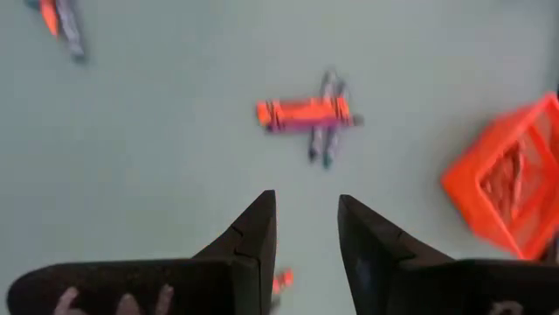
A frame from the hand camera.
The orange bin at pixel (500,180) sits 32 centimetres from the gripper's fingertips.
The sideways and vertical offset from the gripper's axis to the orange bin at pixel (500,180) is 24 centimetres to the right and 8 centimetres down.
